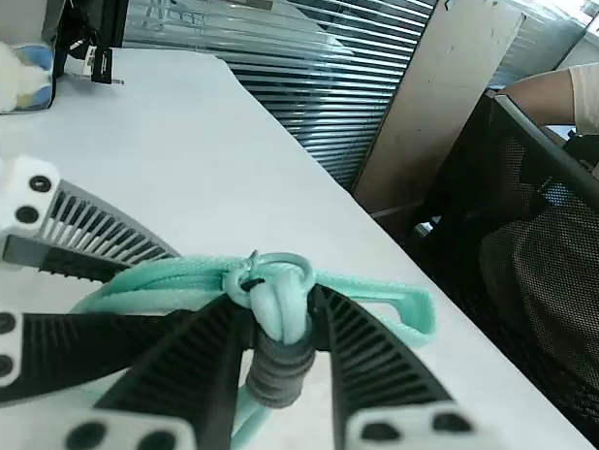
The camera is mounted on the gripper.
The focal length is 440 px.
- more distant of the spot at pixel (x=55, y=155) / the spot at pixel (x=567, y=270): the spot at pixel (x=567, y=270)
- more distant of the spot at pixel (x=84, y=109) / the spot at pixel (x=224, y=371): the spot at pixel (x=84, y=109)
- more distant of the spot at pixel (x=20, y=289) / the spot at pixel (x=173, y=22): the spot at pixel (x=173, y=22)
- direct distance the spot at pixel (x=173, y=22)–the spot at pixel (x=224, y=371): 77 cm
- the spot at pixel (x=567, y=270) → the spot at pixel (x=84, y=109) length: 73 cm
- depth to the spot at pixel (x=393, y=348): 10 cm
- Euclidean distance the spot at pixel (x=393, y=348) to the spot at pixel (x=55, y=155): 41 cm
